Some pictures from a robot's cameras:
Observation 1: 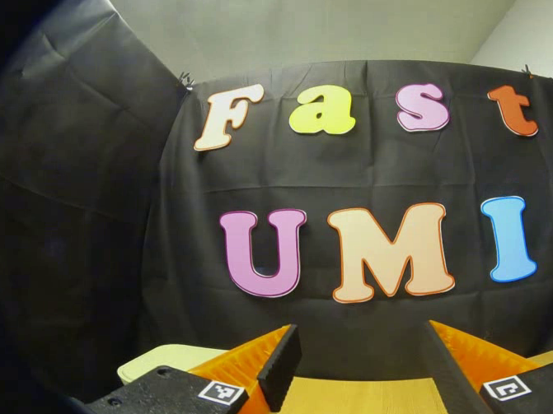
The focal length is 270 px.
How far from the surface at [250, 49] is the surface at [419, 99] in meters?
1.791 m

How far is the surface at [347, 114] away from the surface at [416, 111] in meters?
0.236 m

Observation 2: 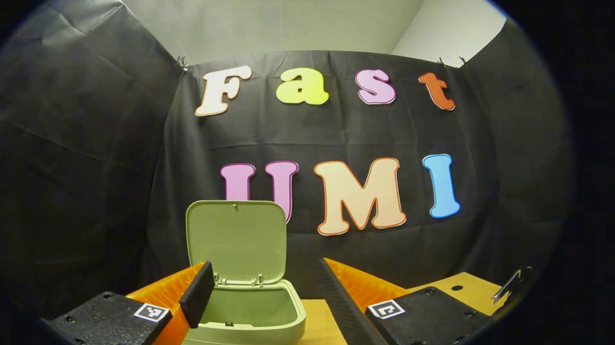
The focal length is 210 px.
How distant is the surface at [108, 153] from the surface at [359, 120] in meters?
0.949 m

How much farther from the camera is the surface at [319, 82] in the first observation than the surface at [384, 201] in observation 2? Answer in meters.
0.149 m

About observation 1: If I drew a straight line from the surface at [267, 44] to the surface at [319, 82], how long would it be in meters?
1.418 m

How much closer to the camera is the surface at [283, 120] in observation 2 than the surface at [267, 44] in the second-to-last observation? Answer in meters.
1.031 m

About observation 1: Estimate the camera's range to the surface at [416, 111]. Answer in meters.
0.729 m

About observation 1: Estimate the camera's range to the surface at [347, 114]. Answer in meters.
0.811 m

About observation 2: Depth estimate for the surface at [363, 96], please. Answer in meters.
0.830 m

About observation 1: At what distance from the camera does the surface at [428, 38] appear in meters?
1.470 m

